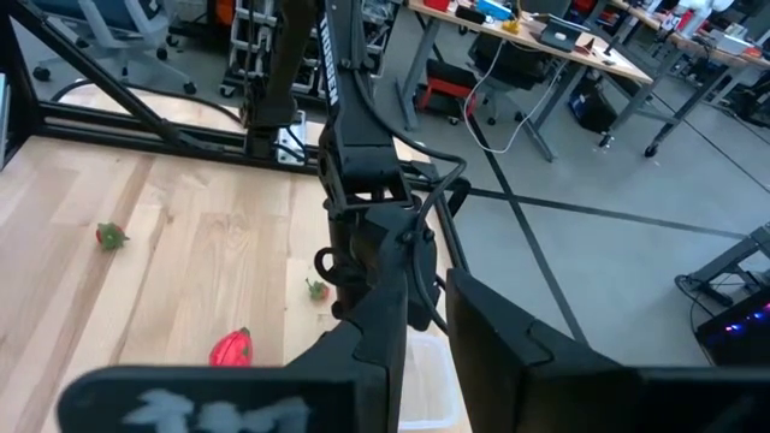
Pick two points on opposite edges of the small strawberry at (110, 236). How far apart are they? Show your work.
Actual size ≈ 3.8 cm
Edge pixels: (101, 223), (118, 247)
Size in the image = √((118 - 101)² + (247 - 223)²) = 29 px
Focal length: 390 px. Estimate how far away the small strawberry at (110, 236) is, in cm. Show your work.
Distance = focal length × actual size / size in the image = 390 × 3.8 / 29 = 51.1 cm
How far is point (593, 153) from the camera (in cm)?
351.3
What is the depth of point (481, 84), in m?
3.018
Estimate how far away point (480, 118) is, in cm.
326.3
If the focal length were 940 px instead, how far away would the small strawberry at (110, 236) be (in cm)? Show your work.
Distance = focal length × actual size / size in the image = 940 × 3.8 / 29 = 123.2 cm
